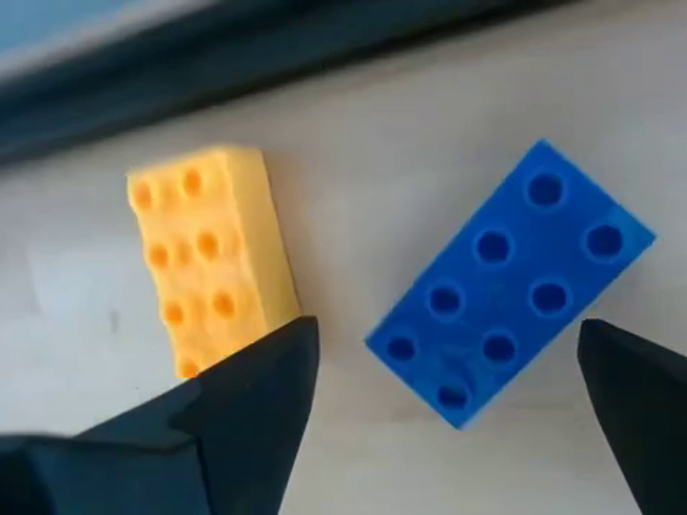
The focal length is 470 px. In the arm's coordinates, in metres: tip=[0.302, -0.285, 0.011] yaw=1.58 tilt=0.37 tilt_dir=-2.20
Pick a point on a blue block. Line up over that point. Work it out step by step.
Blue block: at (511, 281)
Spot straight below the gripper: (457, 332)
Gap right in the image ≈ 0.012 m
Gap up in the image ≈ 0.013 m
Image right, in the arm's axes = (cos(yaw), sin(yaw)) = (cos(1.58), sin(1.58)) = (-0.009, 1.000)
Image up, in the arm's axes = (-sin(yaw), cos(yaw)) = (-1.000, -0.009)
Move = gap right × image right + gap up × image up = 0.012 × (-0.009, 1.000) + 0.013 × (-1.000, -0.009) = (-0.013, 0.012) m
New position = tip + move = (0.302, -0.285) + (-0.013, 0.012) = (0.289, -0.273) m
Distance to move = √((-0.013)² + 0.012²) = 0.018 m
Lined up to begin with (within 0.02 m)? 0.018 < 0.02, so yes
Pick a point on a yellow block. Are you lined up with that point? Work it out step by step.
Yellow block: at (212, 258)
Spot straight below the gripper: (457, 332)
Gap right in the image ≈ -0.068 m
Gap up in the image ≈ 0.015 m
Image right, in the arm's axes = (cos(yaw), sin(yaw)) = (cos(1.58), sin(1.58)) = (-0.009, 1.000)
Image up, in the arm's axes = (-sin(yaw), cos(yaw)) = (-1.000, -0.009)
Move = gap right × image right + gap up × image up = -0.068 × (-0.009, 1.000) + 0.015 × (-1.000, -0.009) = (-0.014, -0.068) m
New position = tip + move = (0.302, -0.285) + (-0.014, -0.068) = (0.288, -0.353) m
Distance to move = √((-0.014)² + (-0.068)²) = 0.069 m
Lined up (within 0.02 m)? 0.069 ≥ 0.02, so no
